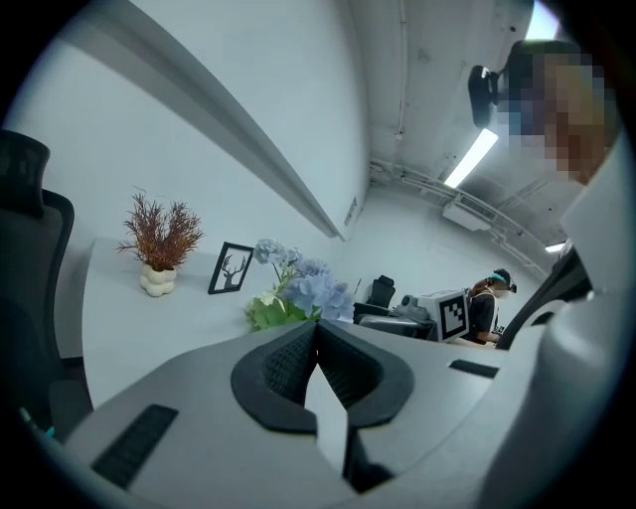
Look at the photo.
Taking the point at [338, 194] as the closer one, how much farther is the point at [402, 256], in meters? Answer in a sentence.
Subtracting the depth of the point at [338, 194] from that of the point at [402, 256] gives 1.08 m.
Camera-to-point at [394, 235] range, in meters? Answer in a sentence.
The camera is separated from the point at [394, 235] by 3.02 m.
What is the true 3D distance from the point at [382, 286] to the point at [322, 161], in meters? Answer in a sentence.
distance from the point at [382, 286] to the point at [322, 161] is roughly 2.54 m
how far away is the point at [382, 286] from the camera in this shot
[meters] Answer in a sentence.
In this image, the depth of the point at [382, 286] is roughly 2.81 m.
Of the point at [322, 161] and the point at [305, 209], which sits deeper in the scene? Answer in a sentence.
Of the point at [322, 161] and the point at [305, 209], the more remote from the camera is the point at [305, 209].
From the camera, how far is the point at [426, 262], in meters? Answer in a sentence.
Measured from the camera, the point at [426, 262] is 2.73 m away.
